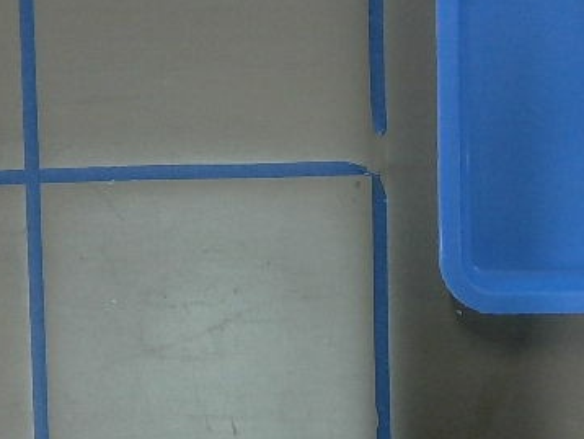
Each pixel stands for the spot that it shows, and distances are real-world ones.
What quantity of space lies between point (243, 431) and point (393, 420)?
0.11 metres

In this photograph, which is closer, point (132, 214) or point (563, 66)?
point (563, 66)

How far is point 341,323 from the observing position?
527 mm

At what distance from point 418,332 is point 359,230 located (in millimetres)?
82

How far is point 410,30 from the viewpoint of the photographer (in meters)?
0.52

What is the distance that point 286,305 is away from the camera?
53.1cm

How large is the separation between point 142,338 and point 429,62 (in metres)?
0.28

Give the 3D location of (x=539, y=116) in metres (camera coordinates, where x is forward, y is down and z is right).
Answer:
(0.507, -0.071, 0.170)

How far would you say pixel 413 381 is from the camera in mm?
524

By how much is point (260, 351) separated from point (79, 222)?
0.16 metres

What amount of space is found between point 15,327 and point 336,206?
0.24 m

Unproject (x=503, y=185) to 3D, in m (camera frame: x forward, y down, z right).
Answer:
(0.511, -0.024, 0.146)

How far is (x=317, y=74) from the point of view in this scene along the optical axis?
0.52 metres

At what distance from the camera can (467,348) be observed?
1.705 ft

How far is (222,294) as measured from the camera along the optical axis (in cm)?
53.5

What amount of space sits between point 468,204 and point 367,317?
0.10 m

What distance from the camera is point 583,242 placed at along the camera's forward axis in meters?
0.51

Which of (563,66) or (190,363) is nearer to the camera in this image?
(563,66)

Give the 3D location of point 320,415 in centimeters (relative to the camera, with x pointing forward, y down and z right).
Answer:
(53.2, 13.8, 2.0)

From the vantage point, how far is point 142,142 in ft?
1.76
